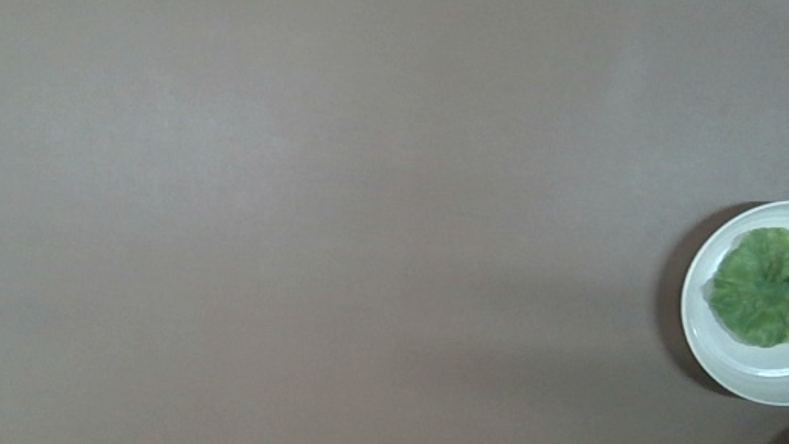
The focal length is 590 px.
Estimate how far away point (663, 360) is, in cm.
59.7
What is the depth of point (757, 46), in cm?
56.5
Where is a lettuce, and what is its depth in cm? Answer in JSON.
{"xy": [756, 296], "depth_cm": 57.1}
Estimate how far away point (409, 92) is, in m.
0.596
